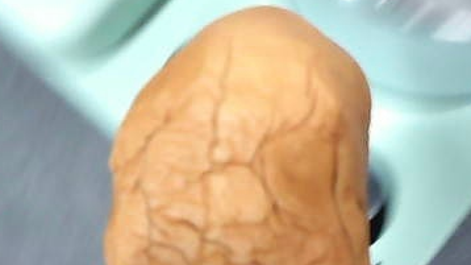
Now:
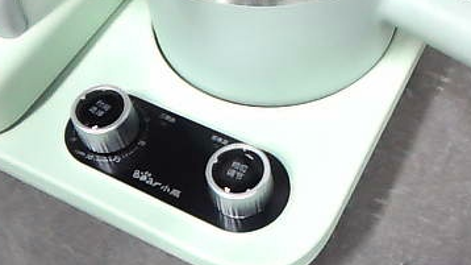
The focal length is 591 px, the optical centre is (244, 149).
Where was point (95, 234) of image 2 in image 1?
hidden
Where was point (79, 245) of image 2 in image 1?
hidden
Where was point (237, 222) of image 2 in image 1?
hidden
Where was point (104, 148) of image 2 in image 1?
hidden
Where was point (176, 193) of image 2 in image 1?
hidden
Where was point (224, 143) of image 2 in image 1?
hidden
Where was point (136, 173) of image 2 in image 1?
hidden
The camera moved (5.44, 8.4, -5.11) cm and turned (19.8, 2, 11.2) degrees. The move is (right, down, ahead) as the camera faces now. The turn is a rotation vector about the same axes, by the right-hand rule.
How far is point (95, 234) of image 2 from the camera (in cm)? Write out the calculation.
Match in image 1: hidden, so can't triangulate
Estimated depth ≈ 36.6 cm
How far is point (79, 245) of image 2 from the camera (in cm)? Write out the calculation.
Match in image 1: hidden, so can't triangulate
Estimated depth ≈ 36.2 cm
